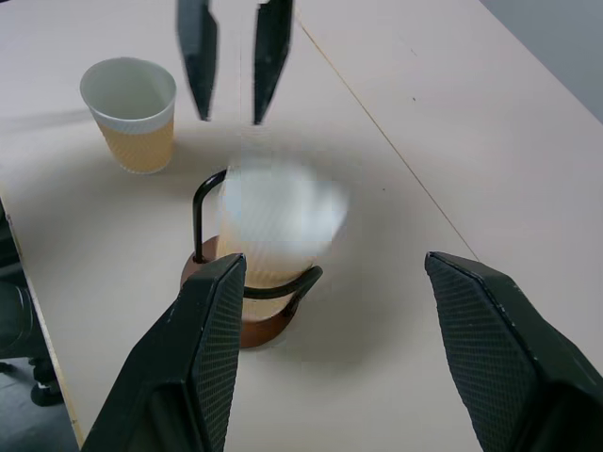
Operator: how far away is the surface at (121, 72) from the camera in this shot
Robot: 31.2 cm
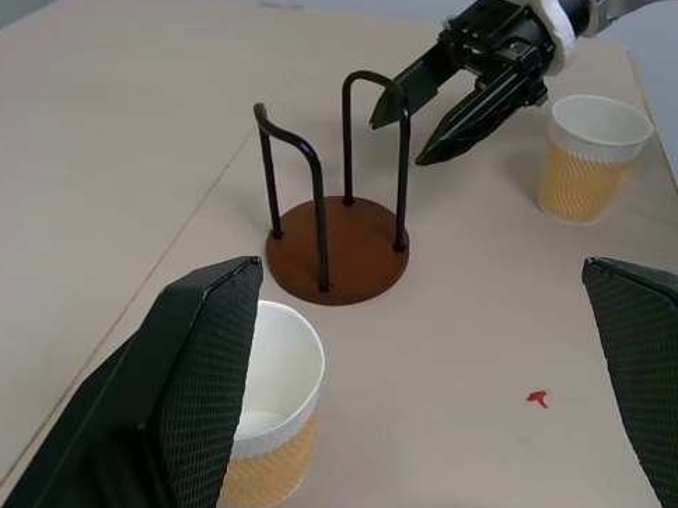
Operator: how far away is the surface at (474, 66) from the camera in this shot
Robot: 33.1 cm
